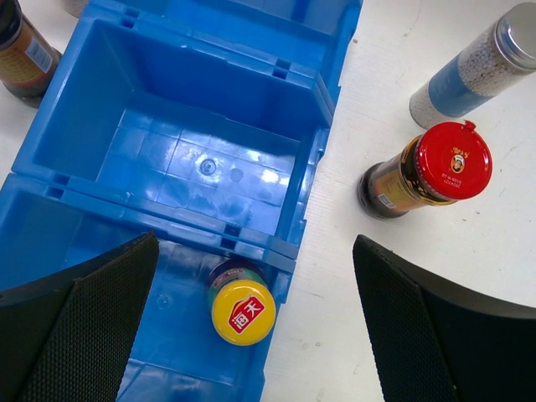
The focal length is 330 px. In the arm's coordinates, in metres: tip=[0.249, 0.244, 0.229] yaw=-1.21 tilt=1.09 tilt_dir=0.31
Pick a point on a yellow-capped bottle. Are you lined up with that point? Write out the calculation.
Yellow-capped bottle: at (240, 301)
Where the gripper would land, going straight down: (245, 254)
Error right in the image ≈ -0.005 m
Error up in the image ≈ -0.028 m
Image right, in the arm's axes = (cos(yaw), sin(yaw)) = (cos(-1.21), sin(-1.21)) = (0.353, -0.936)
Image up, in the arm's axes = (-sin(yaw), cos(yaw)) = (0.936, 0.353)
Move = error right · image right + error up · image up = -0.005 · (0.353, -0.936) + (-0.028) · (0.936, 0.353) = (-0.028, -0.005) m
Goal = tip + move = (0.249, 0.244) + (-0.028, -0.005) = (0.221, 0.239) m
Distance to move = √((-0.028)² + (-0.005)²) = 0.028 m
Lined up (within 0.02 m)? 0.028 ≥ 0.02, so no
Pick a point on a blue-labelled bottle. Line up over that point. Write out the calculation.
Blue-labelled bottle: at (499, 59)
Where the gripper would land, going straight down: (245, 254)
Error right in the image ≈ 0.222 m
Error up in the image ≈ 0.176 m
Image right, in the arm's axes = (cos(yaw), sin(yaw)) = (cos(-1.21), sin(-1.21)) = (0.353, -0.936)
Image up, in the arm's axes = (-sin(yaw), cos(yaw)) = (0.936, 0.353)
Move = error right · image right + error up · image up = 0.222 · (0.353, -0.936) + 0.176 · (0.936, 0.353) = (0.243, -0.146) m
Goal = tip + move = (0.249, 0.244) + (0.243, -0.146) = (0.492, 0.098) m
Distance to move = √(0.243² + (-0.146)²) = 0.283 m
Lined up before moving (within 0.02 m)? 0.283 ≥ 0.02, so no
